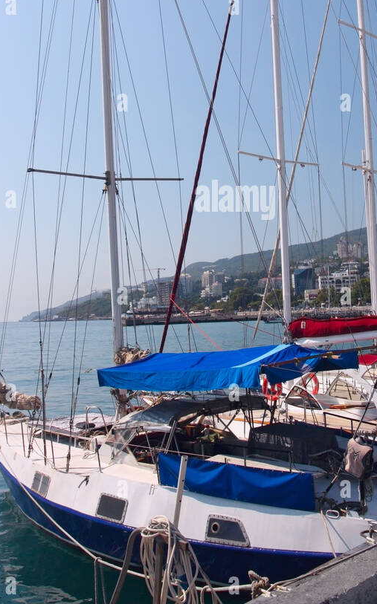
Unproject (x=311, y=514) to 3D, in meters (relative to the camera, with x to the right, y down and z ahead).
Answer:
(2.26, 3.83, 11.81)

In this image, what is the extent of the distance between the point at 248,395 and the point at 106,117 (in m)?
10.00

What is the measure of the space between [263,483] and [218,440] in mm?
3372

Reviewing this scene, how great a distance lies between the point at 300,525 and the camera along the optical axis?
1180cm

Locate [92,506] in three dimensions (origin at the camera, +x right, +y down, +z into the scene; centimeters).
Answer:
(-214, 459, 1513)

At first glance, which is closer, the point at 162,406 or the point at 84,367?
the point at 162,406

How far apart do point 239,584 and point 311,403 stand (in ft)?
25.9

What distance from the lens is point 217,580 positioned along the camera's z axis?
500 inches

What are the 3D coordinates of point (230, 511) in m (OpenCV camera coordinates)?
(0.84, 3.99, 12.59)

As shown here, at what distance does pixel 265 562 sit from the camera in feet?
39.3

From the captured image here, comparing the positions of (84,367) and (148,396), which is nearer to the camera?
(148,396)

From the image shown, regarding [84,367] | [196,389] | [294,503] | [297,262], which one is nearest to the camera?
[294,503]

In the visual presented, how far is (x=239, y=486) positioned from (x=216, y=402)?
11.4 feet

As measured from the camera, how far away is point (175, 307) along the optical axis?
1944 cm

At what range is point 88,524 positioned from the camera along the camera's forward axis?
15234 millimetres

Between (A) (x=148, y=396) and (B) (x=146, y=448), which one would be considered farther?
(A) (x=148, y=396)

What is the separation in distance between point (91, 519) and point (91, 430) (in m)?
4.67

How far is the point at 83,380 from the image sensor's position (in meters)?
57.8

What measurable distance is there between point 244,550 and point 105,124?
43.1 feet

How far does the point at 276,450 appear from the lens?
14.6 m

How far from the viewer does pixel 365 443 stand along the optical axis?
43.5 feet

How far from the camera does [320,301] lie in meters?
60.0

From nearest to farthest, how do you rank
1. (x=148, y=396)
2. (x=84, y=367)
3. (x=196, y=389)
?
(x=196, y=389) < (x=148, y=396) < (x=84, y=367)
